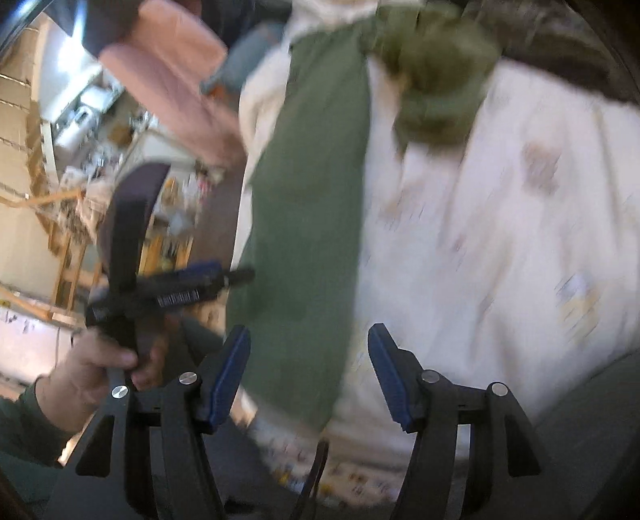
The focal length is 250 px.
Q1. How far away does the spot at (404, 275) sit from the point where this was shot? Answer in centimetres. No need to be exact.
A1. 24 centimetres

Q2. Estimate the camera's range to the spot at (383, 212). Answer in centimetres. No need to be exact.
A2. 27 centimetres

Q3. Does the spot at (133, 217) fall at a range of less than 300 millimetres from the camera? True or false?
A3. true

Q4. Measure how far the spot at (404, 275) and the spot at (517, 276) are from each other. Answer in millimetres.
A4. 113 millimetres

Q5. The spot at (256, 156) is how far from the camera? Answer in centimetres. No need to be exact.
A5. 48 centimetres

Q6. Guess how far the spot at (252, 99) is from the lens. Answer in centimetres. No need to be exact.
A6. 51 centimetres

